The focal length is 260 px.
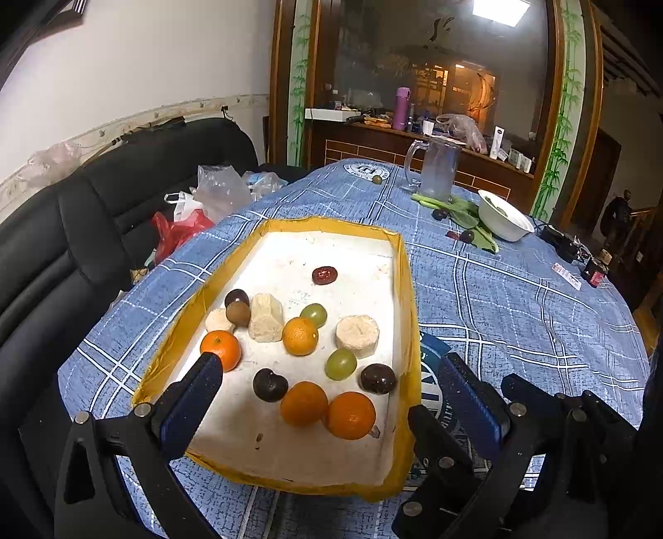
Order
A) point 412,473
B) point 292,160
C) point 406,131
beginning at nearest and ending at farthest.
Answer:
point 412,473 < point 406,131 < point 292,160

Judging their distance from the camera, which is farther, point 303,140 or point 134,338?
point 303,140

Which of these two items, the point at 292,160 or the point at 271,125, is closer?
the point at 271,125

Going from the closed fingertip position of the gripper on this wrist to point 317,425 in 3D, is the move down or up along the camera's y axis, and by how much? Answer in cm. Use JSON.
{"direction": "down", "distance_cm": 7.5}

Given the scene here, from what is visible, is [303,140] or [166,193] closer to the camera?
[166,193]

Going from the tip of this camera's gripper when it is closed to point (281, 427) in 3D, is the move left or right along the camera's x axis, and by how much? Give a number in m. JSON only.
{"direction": "left", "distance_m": 0.036}

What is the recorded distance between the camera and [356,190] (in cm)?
52.4

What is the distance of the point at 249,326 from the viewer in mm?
217

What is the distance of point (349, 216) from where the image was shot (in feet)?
1.36

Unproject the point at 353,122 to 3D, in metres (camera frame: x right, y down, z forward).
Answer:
(0.115, -0.774, 1.086)

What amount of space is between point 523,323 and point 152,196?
3.684 ft

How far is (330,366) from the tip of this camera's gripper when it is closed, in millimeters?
78

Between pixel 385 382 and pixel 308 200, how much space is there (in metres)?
0.36

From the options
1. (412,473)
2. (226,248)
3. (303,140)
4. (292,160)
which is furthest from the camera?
(292,160)

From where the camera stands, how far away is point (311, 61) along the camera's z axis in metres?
0.98

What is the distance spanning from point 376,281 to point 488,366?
6.57 inches

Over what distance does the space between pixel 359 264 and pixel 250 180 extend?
84.4 centimetres

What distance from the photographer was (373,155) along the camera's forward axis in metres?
1.16

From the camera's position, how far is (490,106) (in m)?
0.86

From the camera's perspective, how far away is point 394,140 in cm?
106.6

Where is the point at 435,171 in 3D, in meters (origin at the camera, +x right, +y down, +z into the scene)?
(0.232, -0.237, 0.488)

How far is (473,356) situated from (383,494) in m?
0.18

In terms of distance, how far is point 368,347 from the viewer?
0.21m

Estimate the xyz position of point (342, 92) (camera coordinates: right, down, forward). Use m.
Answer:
(0.075, -1.092, 1.196)

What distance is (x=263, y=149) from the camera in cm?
161.1

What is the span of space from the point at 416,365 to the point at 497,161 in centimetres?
117.8

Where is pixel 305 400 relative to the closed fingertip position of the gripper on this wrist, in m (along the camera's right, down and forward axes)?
(-0.017, 0.047, 0.028)
